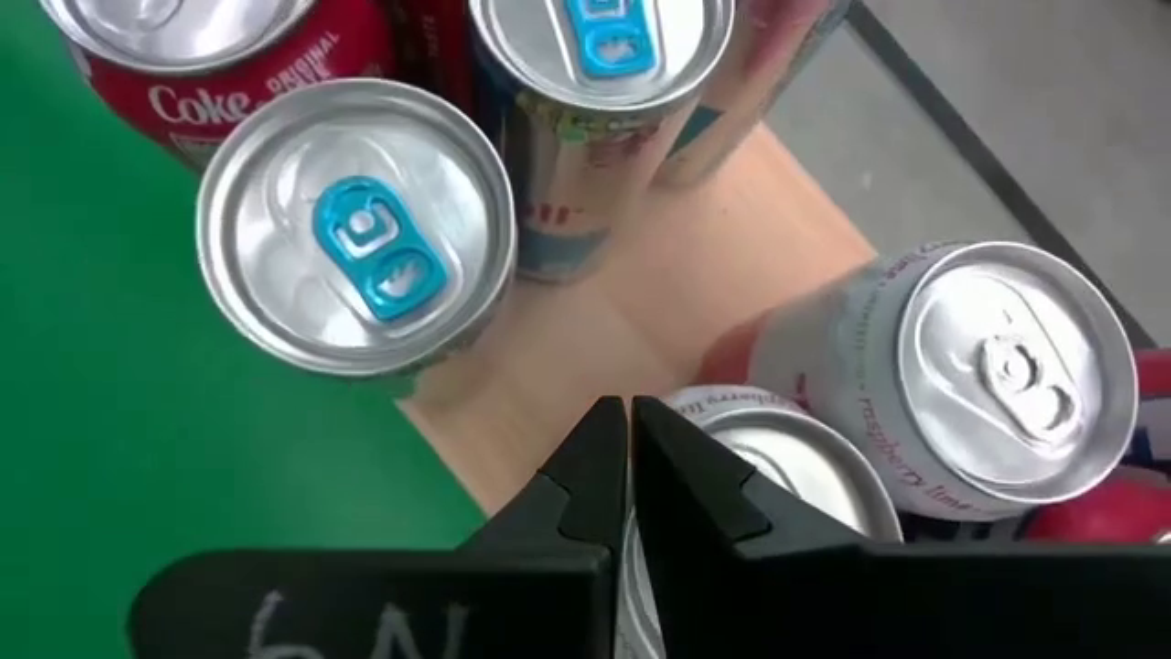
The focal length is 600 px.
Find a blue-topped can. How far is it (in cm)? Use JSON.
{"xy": [359, 226], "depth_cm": 10.0}
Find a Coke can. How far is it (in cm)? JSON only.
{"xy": [185, 61], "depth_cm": 11.1}
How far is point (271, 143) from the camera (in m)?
0.100
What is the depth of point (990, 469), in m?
0.118
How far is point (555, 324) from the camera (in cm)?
23.7
